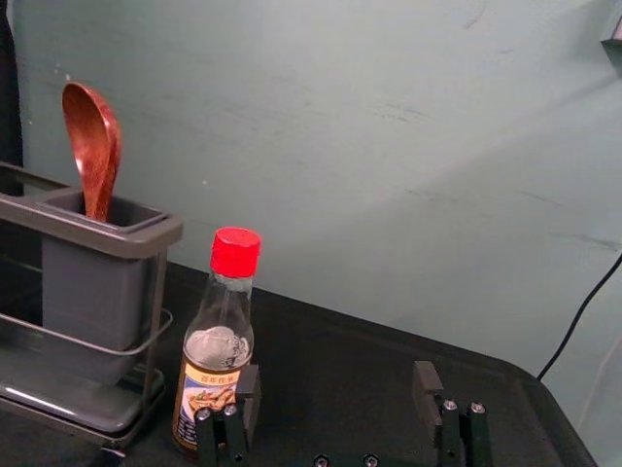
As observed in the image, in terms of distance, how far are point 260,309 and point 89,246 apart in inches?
11.35

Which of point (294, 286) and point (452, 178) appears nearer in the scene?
point (452, 178)

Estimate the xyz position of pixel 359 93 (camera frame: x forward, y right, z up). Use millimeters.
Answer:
(714, 91, 263)

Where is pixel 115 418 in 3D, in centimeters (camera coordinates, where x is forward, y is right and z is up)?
(27.4, -14.1, -13.3)

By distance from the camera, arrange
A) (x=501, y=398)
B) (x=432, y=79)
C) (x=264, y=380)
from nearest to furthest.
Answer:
(x=264, y=380), (x=501, y=398), (x=432, y=79)

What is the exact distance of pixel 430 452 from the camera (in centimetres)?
34.4

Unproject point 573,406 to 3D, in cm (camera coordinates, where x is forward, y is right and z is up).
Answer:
(86.3, 60.0, -39.1)

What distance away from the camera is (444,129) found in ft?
2.338

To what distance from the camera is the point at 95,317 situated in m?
0.251

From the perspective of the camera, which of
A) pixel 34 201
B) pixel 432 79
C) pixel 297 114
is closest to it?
pixel 34 201

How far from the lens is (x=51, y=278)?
0.249 m

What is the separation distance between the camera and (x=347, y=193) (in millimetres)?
778

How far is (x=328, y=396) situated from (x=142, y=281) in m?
0.220

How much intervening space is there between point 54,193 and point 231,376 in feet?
0.552

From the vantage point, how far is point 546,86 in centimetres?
66.7

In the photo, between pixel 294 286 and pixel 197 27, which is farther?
pixel 294 286

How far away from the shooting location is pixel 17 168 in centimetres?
28.4

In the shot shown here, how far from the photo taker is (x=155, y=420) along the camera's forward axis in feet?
0.995

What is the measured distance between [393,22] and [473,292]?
21.69 inches

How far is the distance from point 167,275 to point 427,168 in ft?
1.670

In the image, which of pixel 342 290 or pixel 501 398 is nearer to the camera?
pixel 501 398

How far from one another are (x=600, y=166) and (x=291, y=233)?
600mm

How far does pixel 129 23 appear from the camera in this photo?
0.737 metres
